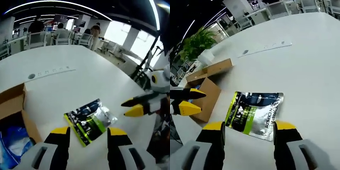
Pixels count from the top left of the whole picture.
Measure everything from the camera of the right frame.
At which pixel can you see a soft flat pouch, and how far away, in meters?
(254, 113), 0.217 meters

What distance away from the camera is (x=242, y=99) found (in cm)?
26.5

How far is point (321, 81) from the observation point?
177 mm

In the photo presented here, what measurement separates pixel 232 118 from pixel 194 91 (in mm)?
132

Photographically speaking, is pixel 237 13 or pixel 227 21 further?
pixel 227 21

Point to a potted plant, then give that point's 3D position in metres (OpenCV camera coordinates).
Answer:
(197, 44), at (-0.476, -0.340, 0.546)

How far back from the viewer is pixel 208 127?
8.0cm

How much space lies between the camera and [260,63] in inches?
13.06

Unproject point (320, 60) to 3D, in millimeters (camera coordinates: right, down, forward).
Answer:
(207, -74, 208)

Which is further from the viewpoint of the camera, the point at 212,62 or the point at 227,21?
the point at 227,21

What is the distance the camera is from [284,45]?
13.05 inches

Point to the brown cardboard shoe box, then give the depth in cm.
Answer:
(208,89), 29.3 cm

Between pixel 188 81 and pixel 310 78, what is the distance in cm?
59.7

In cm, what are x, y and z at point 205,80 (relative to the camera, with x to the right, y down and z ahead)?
(-18.3, -1.7, 28.6)

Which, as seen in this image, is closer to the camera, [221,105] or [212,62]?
[221,105]

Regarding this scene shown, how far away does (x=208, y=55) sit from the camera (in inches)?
26.40

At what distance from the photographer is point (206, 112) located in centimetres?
27.8

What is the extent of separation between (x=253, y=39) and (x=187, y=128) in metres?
0.68

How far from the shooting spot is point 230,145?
18.8 cm

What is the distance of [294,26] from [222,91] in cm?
54.6
